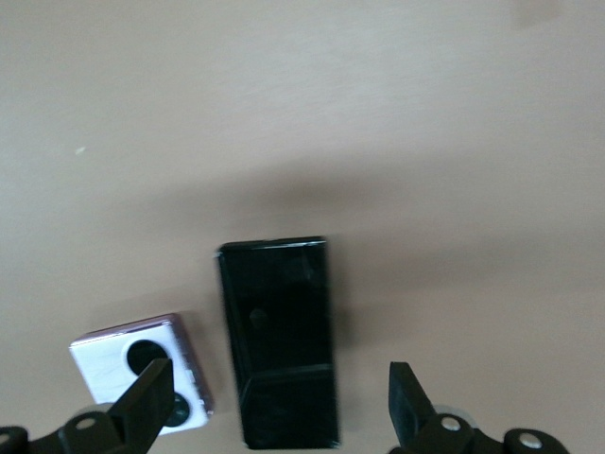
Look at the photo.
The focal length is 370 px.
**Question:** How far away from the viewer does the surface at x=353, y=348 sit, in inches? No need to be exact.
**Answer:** 10 in

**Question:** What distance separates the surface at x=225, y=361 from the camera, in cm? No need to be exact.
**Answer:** 26 cm

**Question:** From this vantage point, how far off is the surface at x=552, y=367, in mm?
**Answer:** 254 mm

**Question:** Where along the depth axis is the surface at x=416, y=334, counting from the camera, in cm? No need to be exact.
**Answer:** 25 cm

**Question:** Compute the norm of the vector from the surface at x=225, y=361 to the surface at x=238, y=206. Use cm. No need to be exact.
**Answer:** 11 cm

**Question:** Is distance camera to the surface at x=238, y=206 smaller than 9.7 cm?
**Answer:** no

